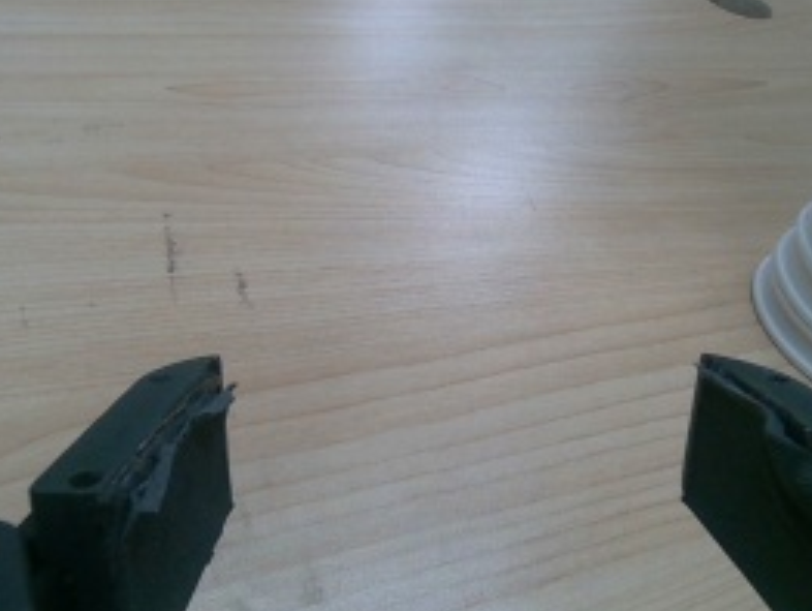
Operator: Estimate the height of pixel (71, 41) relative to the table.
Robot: 0.0cm
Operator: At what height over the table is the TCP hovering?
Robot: 6.9cm
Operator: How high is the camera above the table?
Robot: 15.8cm
